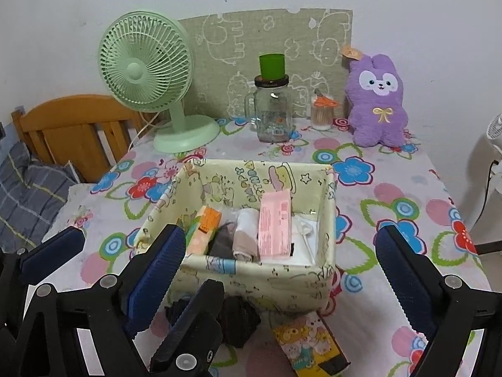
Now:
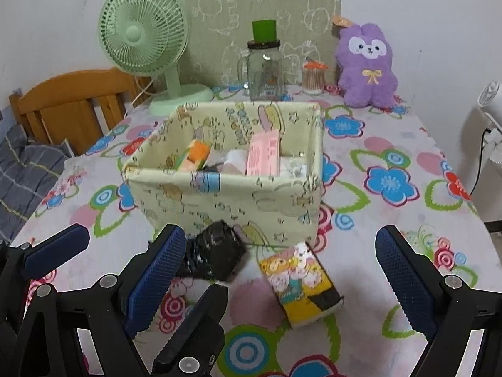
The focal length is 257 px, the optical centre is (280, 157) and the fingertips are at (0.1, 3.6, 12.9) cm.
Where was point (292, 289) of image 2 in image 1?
[303, 357]
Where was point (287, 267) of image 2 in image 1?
[299, 336]
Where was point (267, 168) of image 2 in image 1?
[279, 233]
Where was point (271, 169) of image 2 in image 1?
[283, 235]
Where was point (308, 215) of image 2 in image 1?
[320, 293]
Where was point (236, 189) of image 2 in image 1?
[252, 275]
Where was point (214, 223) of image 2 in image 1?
[229, 297]
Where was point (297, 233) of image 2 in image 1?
[309, 304]
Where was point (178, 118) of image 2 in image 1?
[186, 175]
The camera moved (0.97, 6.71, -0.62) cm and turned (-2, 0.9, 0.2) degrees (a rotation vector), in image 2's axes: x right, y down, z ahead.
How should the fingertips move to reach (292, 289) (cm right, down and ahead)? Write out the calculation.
Match in image 1: (303, 357)
Lens distortion: too large to triangulate
Depth by eye ≈ 19.8 cm
Right of the camera ≈ 1.0 cm
Down from the camera ≈ 11.2 cm
From the fingertips = (right, down, depth) - fingertips = (1.0, 11.2, 19.8) - (0.1, 3.6, 12.9) = (0.9, 7.6, 6.9) cm
Between the fingers? no
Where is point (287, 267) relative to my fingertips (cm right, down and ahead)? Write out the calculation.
Match in image 1: (299, 336)
Lens distortion: too large to triangulate
Depth by eye ≈ 21.8 cm
Right of the camera ≈ 0.7 cm
Down from the camera ≈ 9.9 cm
From the fingertips = (right, down, depth) - fingertips = (0.7, 9.9, 21.8) - (0.1, 3.6, 12.9) = (0.6, 6.3, 8.9) cm
Between the fingers? no
